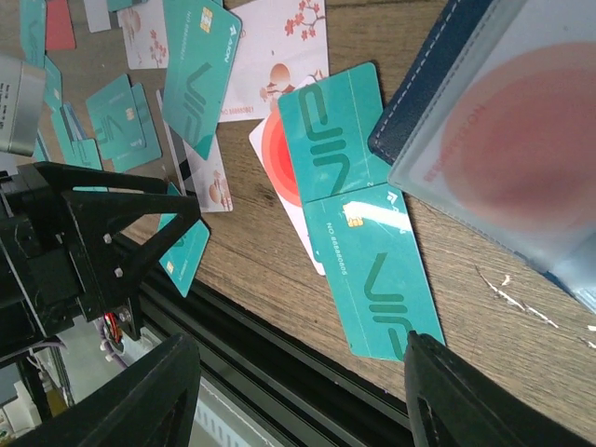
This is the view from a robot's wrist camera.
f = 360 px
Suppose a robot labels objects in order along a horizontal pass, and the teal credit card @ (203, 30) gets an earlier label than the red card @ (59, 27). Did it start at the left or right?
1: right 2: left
1: right
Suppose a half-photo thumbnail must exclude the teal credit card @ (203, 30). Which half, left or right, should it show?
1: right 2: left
1: right
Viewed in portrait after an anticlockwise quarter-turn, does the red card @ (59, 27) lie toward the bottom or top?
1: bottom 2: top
1: bottom
